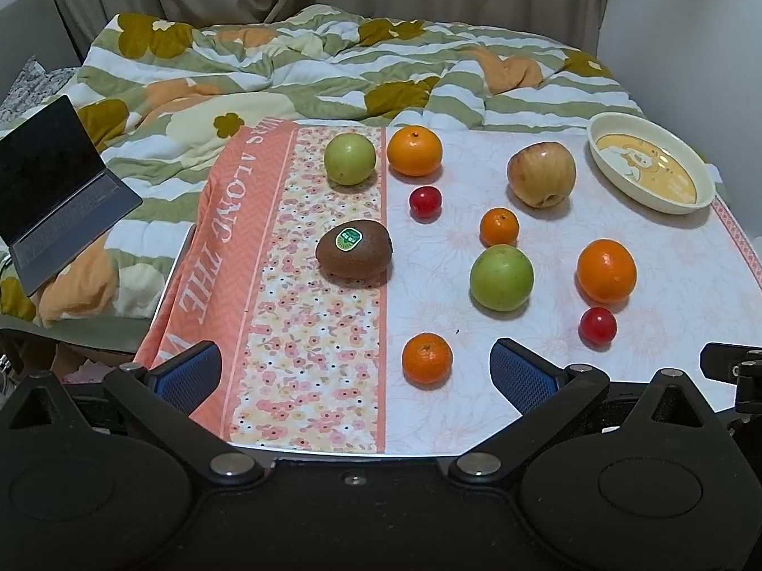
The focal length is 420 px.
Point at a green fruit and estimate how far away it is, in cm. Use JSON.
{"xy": [500, 272], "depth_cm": 31.0}
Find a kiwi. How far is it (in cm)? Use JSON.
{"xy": [357, 249], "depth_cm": 33.4}
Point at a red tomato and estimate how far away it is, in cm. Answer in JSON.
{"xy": [596, 324], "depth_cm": 29.3}
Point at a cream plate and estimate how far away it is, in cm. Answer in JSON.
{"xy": [646, 160], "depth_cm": 46.9}
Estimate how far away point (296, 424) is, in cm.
27.3
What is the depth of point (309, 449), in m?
0.26
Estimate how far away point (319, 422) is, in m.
0.27
